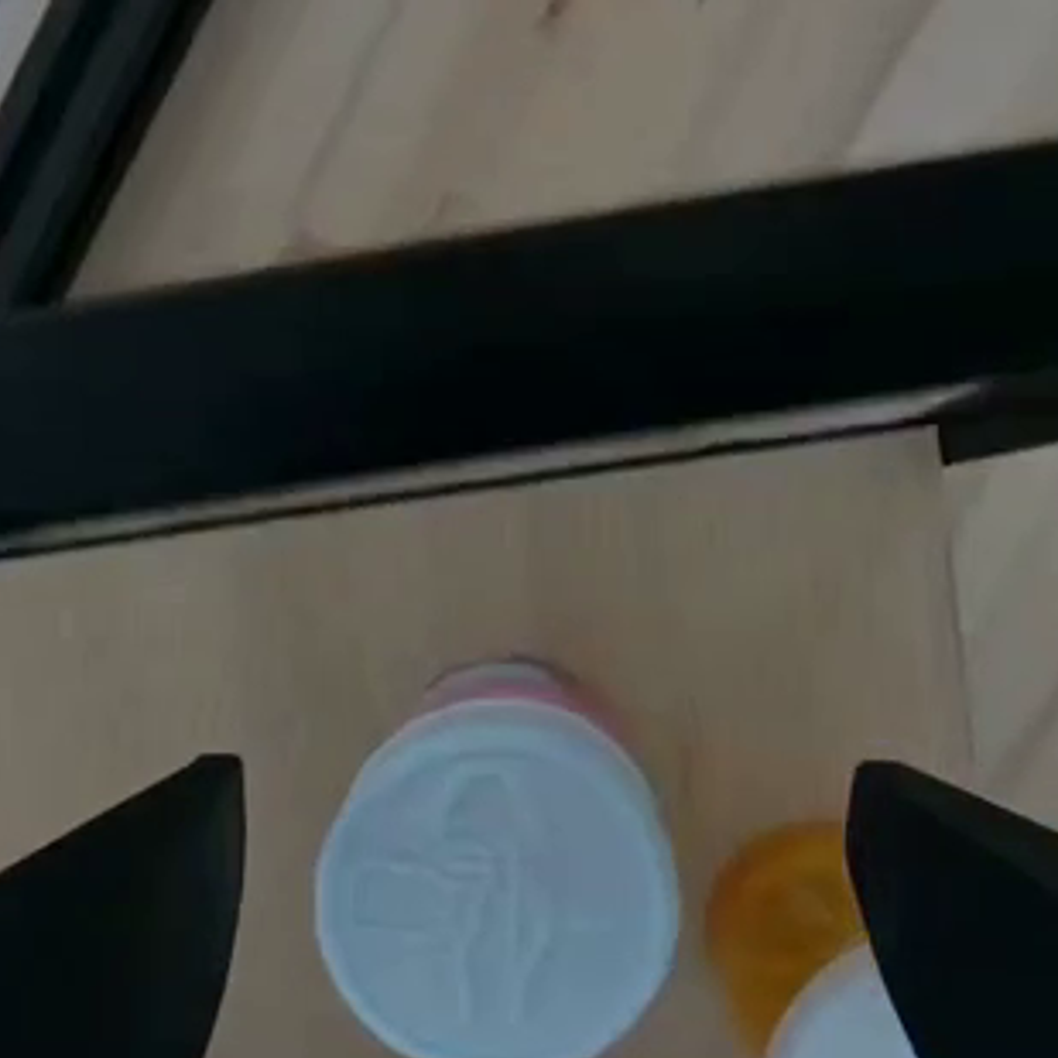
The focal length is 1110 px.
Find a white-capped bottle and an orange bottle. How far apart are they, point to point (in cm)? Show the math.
White-capped bottle: pixel (494, 898), depth ~ 11.5 cm
Orange bottle: pixel (775, 898), depth ~ 17.1 cm
Difference in the image plane ~ 4.7 cm
Depth difference = 17.1 - 11.5 = 5.6 cm
Total distance = sqrt(difference in the image plane**2 + depth difference**2) = sqrt(4.7**2 + 5.6**2) = 7.3 cm
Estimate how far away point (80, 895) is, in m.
0.073
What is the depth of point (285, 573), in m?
0.190
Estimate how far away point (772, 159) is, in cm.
22.3
